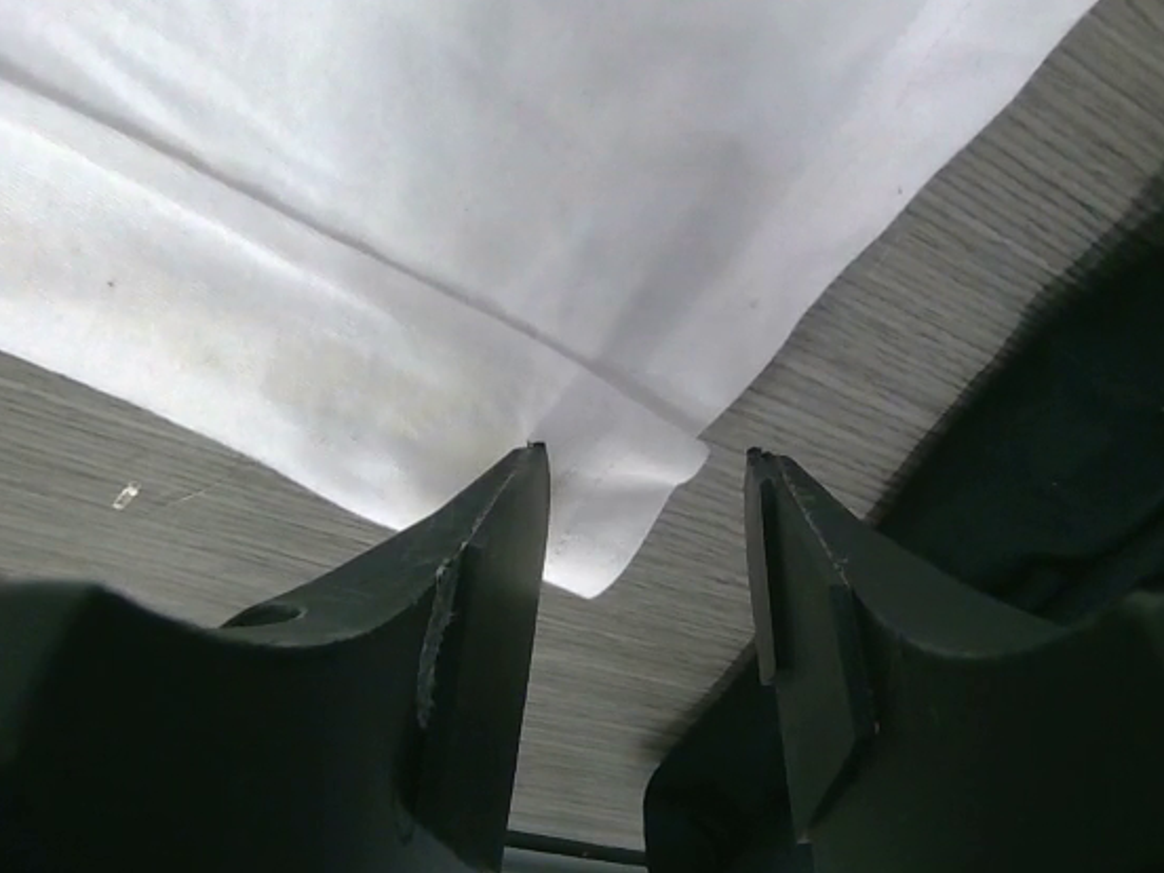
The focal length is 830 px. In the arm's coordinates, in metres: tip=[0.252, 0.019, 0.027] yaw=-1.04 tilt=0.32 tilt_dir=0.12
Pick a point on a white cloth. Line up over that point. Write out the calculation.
White cloth: pixel (397, 173)
Where the gripper would land: (640, 423)
Offset right in the image ≈ -0.038 m
Offset up in the image ≈ 0.051 m
Image right, in the arm's axes = (cos(yaw), sin(yaw)) = (cos(-1.04), sin(-1.04)) = (0.506, -0.862)
Image up, in the arm's axes = (-sin(yaw), cos(yaw)) = (0.862, 0.506)
Move = offset right · image right + offset up · image up = -0.038 · (0.506, -0.862) + 0.051 · (0.862, 0.506) = (0.025, 0.059) m
Target = tip + move = (0.252, 0.019) + (0.025, 0.059) = (0.277, 0.078) m
Distance to move = √(0.025² + 0.059²) = 0.064 m
Lined up to begin with (within 0.02 m)? 0.064 ≥ 0.02, so no
